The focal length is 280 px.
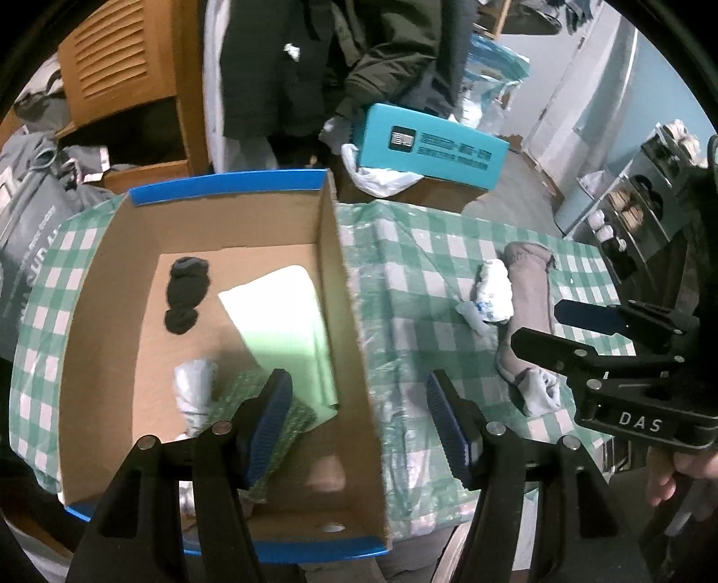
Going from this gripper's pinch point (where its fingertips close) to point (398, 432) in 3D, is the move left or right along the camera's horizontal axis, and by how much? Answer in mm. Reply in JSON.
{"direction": "right", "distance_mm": 38}

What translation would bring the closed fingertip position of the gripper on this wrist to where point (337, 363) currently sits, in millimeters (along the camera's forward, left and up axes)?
(99, 17, -17)

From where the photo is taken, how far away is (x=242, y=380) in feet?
0.72

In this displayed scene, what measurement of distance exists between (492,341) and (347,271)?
0.788 feet

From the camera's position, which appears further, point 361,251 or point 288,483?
point 361,251

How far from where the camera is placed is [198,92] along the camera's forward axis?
1.504 feet

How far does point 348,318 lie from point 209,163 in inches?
30.67

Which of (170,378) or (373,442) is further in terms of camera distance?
(170,378)

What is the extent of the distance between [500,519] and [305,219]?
0.990 feet

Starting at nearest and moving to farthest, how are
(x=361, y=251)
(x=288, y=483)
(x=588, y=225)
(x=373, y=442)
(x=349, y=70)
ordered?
(x=373, y=442) → (x=288, y=483) → (x=361, y=251) → (x=349, y=70) → (x=588, y=225)

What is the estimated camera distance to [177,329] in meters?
0.24

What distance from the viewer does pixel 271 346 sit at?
0.852ft

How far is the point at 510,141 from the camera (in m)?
1.46

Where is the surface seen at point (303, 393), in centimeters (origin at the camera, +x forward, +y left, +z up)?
(24.4, 5.1, -8.5)

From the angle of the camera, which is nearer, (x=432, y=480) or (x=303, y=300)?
(x=432, y=480)

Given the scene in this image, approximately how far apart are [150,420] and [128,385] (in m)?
0.04

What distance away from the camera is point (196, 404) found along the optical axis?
0.605 feet

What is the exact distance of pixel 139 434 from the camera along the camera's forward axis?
186 millimetres

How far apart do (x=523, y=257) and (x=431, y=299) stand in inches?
6.47

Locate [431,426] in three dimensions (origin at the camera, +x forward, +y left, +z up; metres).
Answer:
(0.243, -0.073, -0.121)

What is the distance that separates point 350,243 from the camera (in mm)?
337

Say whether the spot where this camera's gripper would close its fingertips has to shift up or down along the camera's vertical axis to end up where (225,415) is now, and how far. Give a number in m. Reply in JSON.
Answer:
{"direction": "down", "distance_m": 0.054}

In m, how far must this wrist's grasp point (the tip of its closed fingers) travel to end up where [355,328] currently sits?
0.04

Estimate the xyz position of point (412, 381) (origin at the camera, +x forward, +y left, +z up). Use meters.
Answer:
(0.260, -0.054, -0.078)

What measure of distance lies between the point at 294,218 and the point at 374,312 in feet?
0.44

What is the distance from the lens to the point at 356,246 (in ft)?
1.09

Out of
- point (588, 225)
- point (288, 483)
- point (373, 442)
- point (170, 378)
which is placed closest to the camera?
point (373, 442)
